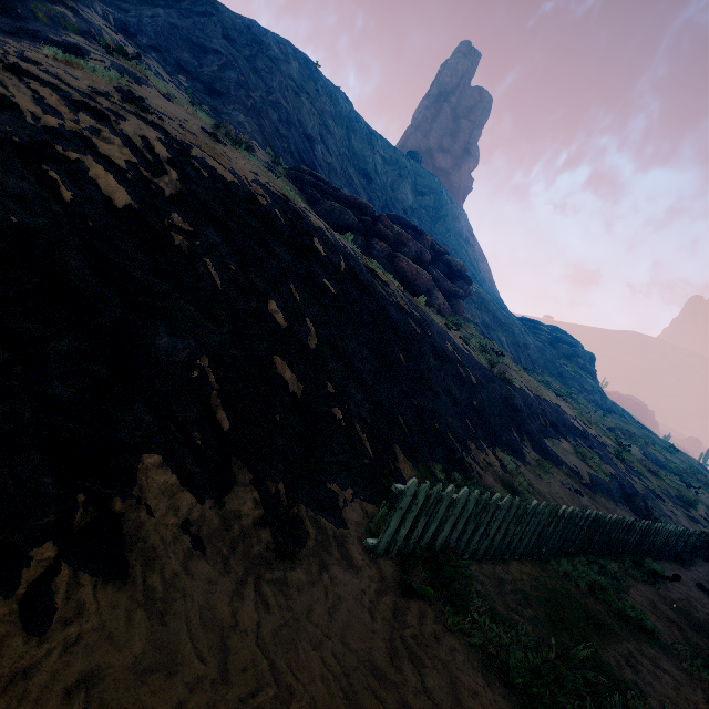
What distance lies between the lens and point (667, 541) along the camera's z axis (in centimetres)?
962

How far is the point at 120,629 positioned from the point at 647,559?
11.2 m

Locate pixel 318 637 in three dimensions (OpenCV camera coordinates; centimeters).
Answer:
(-28, 223, 279)

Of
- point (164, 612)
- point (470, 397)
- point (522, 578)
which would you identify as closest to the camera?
point (164, 612)

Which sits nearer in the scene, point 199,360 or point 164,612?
point 164,612

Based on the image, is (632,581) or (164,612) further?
(632,581)

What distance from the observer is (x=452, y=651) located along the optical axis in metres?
3.25

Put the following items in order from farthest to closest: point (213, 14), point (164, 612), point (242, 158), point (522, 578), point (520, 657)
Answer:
point (213, 14) → point (242, 158) → point (522, 578) → point (520, 657) → point (164, 612)

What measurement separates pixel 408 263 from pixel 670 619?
15.2m

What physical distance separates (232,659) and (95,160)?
555 cm

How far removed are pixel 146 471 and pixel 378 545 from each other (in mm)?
2567

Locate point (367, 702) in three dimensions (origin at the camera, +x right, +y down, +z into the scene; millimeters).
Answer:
(89, 2430, 2473)

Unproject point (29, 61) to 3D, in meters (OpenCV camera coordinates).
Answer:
(-5.28, -4.76, 5.76)

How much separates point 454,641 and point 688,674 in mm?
4121

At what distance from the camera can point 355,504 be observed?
4.49 metres

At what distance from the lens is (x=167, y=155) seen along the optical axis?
6043mm

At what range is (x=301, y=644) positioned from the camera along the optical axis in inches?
105

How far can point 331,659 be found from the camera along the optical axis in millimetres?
2633

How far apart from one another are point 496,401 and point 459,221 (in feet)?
189

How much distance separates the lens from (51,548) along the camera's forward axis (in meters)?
2.14

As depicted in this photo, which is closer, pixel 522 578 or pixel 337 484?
pixel 337 484

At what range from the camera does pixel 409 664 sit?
9.50 feet

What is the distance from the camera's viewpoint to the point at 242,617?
2.58 meters
